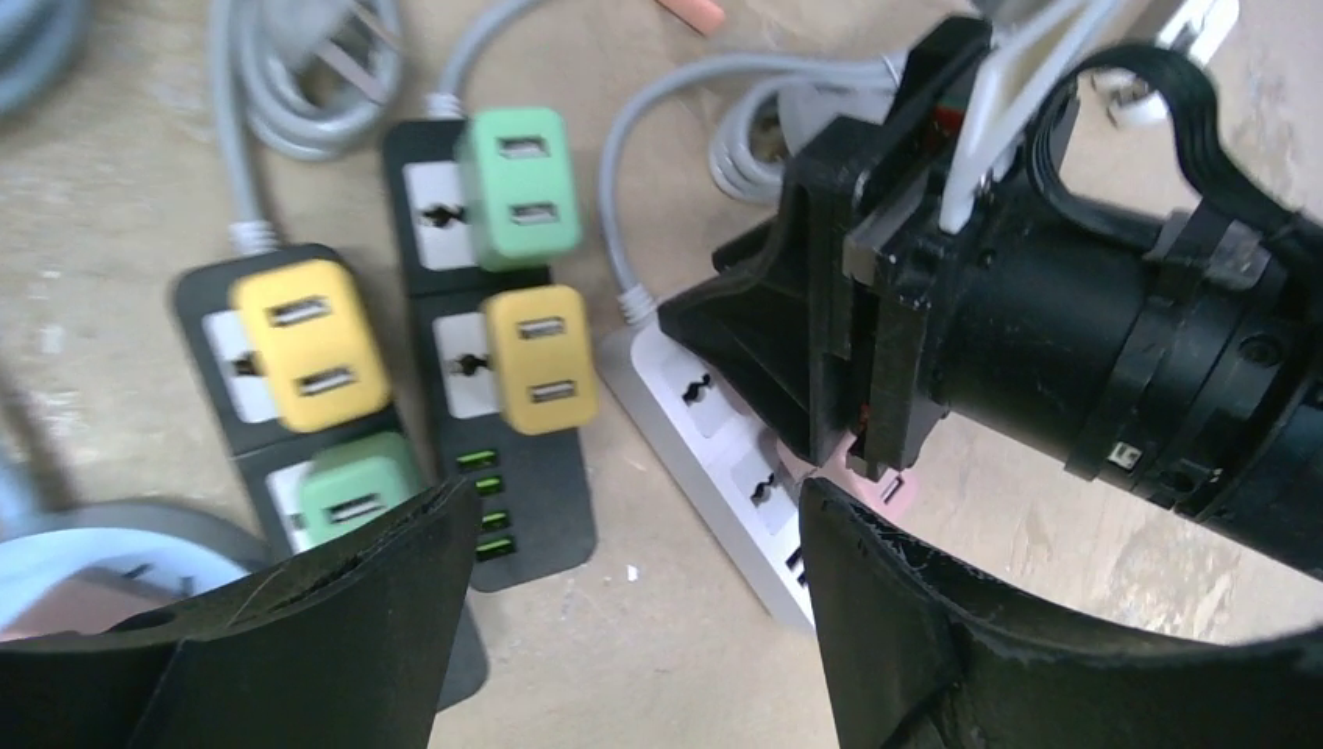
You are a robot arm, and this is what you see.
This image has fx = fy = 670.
Scrolling through this picture from its upper end, which of the white power strip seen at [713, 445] or the yellow plug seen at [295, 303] do you come across first?
a: the yellow plug b: the white power strip
a

In a top-to-bottom list of what's in the photo, would the yellow plug be placed ahead of the white power strip?
a: no b: yes
b

Which way would a fan aimed from the white power strip at the yellow plug push the air, right or left as seen by the camera?
a: left b: right
a

Suppose the white power strip was accidentally set down in the yellow plug's spot. To return it, should it go right or left in this view?
a: right b: left
a

